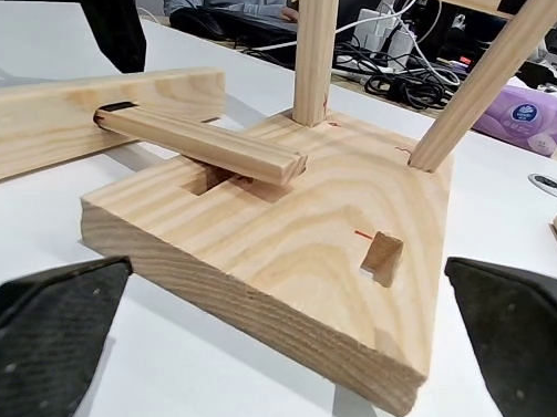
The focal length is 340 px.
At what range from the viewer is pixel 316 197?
0.174 m

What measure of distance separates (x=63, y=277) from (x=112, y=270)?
16 millimetres

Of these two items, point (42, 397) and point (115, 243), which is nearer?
point (42, 397)

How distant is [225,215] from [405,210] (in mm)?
99

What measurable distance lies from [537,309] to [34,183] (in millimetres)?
212

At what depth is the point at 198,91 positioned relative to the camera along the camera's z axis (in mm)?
267

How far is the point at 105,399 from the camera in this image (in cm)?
9.6

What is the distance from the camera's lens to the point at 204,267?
119 millimetres

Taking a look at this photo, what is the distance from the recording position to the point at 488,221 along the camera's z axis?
24.9 centimetres

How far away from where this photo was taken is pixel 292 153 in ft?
0.561

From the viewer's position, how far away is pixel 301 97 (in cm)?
25.7

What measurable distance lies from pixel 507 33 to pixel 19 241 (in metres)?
0.268

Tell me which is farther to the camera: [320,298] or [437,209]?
[437,209]

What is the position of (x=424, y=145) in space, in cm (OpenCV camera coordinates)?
(10.0, -4.2, 23.2)

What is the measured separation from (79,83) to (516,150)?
1.574 feet

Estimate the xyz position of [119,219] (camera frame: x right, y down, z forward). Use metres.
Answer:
(-0.060, 0.004, 0.129)

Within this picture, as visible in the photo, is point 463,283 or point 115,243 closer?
point 463,283

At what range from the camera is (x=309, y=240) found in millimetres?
141

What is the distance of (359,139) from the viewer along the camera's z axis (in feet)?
0.858

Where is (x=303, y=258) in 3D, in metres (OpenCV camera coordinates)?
(0.010, 0.020, 0.131)

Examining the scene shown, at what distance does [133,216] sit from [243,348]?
0.214 feet

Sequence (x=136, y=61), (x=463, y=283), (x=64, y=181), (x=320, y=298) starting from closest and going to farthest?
1. (x=463, y=283)
2. (x=320, y=298)
3. (x=64, y=181)
4. (x=136, y=61)

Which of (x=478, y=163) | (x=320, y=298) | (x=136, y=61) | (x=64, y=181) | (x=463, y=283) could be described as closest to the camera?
(x=463, y=283)
